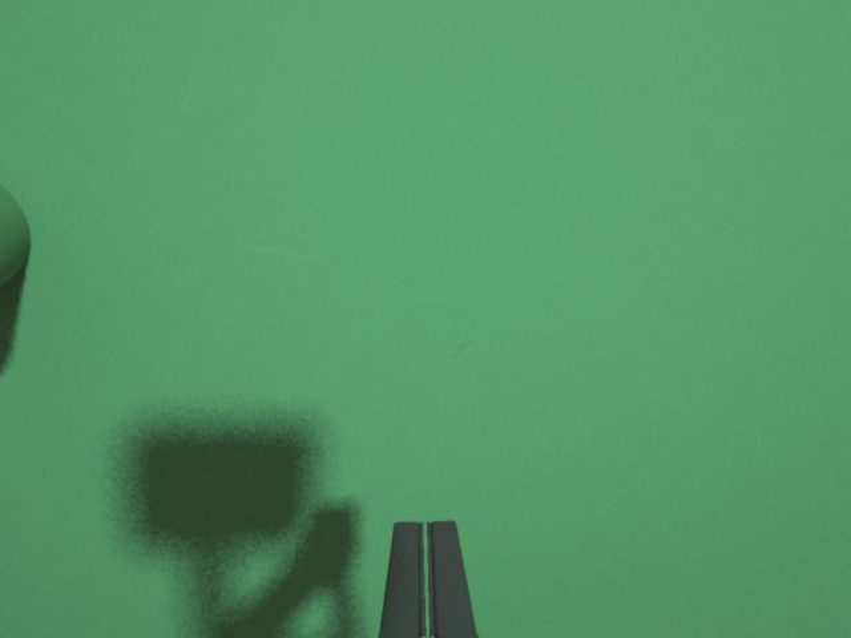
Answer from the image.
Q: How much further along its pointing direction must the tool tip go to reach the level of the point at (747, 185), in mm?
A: 106
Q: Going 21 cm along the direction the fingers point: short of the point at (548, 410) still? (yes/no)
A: No
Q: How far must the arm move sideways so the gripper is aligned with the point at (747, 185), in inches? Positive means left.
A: -4.0
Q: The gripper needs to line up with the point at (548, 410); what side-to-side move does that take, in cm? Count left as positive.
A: -4.7
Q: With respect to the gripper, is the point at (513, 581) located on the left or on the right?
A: right
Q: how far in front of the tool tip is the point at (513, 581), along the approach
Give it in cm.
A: 10.9
